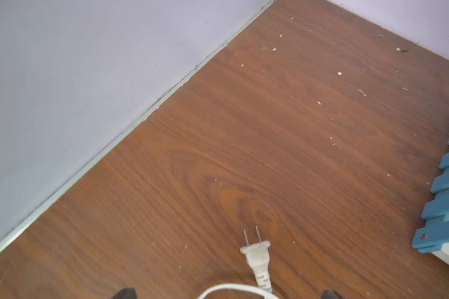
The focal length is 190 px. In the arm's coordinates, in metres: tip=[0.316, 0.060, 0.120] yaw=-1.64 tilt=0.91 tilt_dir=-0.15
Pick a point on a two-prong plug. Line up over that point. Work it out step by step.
Two-prong plug: at (255, 254)
Where the gripper would land: (214, 279)
Gap right in the picture ≈ 0.040 m
Gap up in the picture ≈ 0.021 m
Picture right, in the arm's axes = (cos(yaw), sin(yaw)) = (cos(-1.64), sin(-1.64)) = (-0.069, -0.998)
Picture up, in the arm's axes = (-sin(yaw), cos(yaw)) = (0.998, -0.069)
Move = gap right * picture right + gap up * picture up = 0.040 * (-0.069, -0.998) + 0.021 * (0.998, -0.069) = (0.018, -0.041) m
New position = tip + move = (0.316, 0.060) + (0.018, -0.041) = (0.334, 0.019) m
Length of the move = sqrt(0.018^2 + (-0.041)^2) = 0.045 m
Lined up before moving (within 0.02 m)? 0.045 >= 0.02, so no
